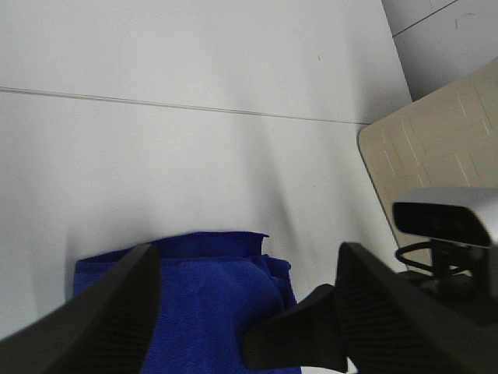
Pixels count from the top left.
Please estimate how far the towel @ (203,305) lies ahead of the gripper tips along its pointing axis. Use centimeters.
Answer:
approx. 10.6 centimeters
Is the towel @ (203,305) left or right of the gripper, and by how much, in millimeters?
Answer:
left 28 millimeters
